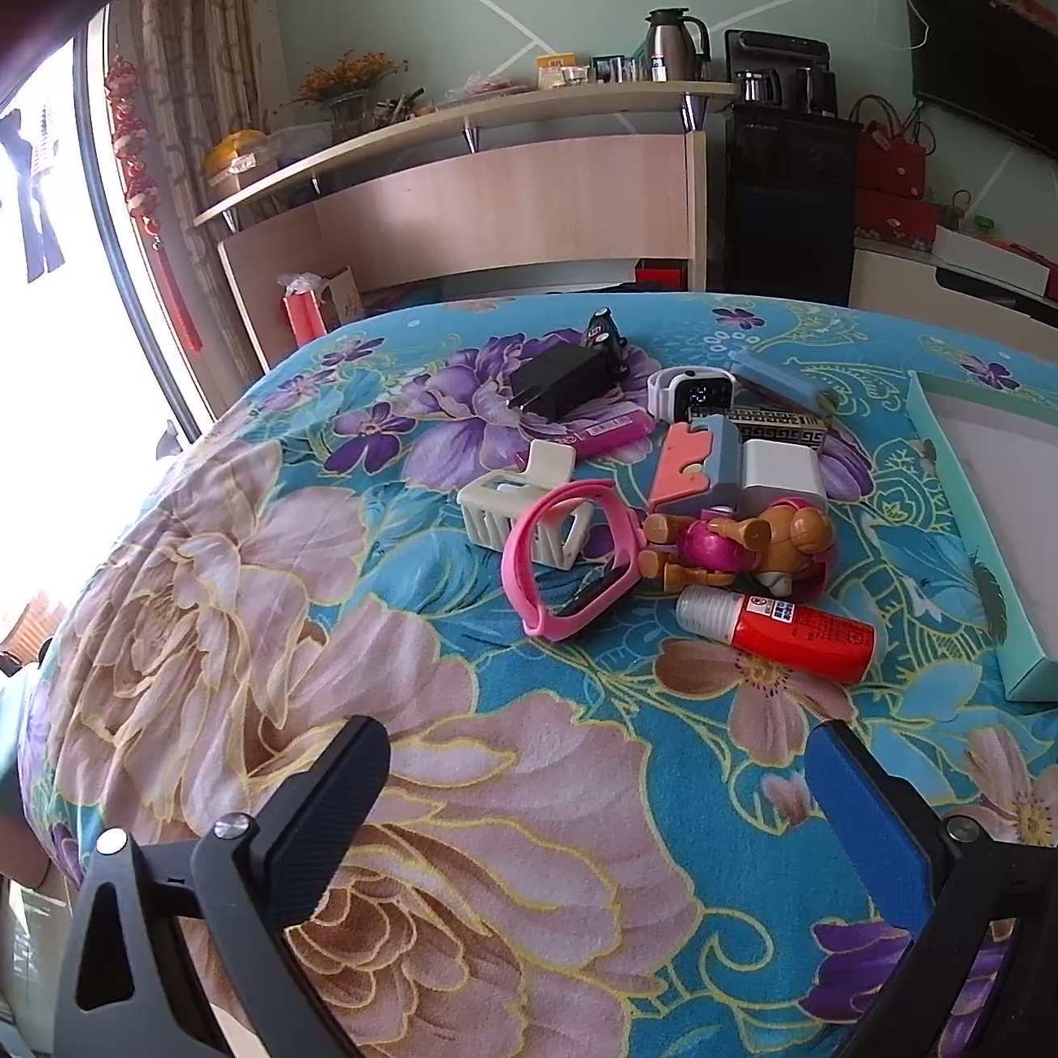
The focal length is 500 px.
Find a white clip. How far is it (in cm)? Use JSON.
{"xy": [491, 504], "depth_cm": 20.6}
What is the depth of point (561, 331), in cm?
39.1
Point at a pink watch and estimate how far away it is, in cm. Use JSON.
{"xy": [600, 592], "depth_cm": 18.7}
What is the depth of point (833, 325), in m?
0.37
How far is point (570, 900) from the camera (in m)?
0.13
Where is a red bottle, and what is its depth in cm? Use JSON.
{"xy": [812, 640], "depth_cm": 16.1}
